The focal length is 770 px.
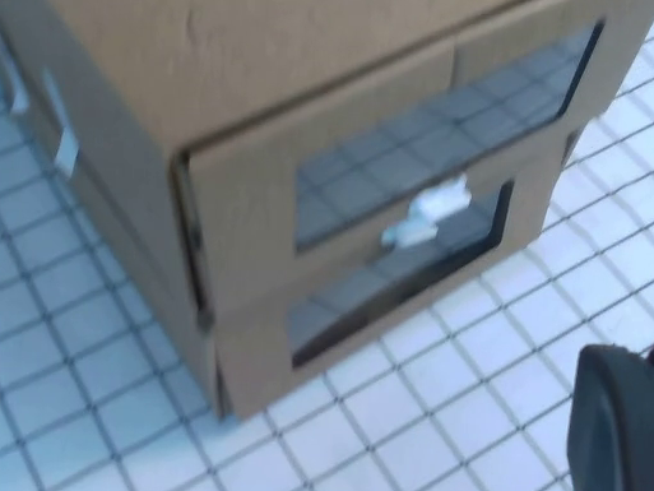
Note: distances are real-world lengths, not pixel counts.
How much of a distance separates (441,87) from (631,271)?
321 mm

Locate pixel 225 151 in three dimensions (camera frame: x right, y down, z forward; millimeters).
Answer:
(-38, -36, 293)

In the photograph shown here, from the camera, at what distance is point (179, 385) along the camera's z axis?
537 mm

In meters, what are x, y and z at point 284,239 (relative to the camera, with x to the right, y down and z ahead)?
(-0.020, -0.003, 0.367)

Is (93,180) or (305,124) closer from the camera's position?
(305,124)

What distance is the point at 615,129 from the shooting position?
2.201ft

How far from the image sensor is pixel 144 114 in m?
0.297

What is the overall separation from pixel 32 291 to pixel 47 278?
0.045ft

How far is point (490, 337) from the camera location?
1.838 ft

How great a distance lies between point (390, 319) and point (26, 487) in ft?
0.844

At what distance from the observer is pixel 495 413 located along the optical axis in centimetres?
52.9

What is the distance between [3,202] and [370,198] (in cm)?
35.1

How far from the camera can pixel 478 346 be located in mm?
556

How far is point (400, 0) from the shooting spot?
1.104 ft

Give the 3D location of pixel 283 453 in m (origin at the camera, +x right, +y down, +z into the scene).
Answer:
(-0.028, 0.136, 0.513)

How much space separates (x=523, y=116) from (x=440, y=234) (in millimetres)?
113

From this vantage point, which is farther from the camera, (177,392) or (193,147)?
(177,392)

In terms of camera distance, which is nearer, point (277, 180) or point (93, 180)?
point (277, 180)

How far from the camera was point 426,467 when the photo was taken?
509 mm

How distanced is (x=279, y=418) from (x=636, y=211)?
0.333 meters

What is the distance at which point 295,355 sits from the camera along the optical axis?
0.500 meters
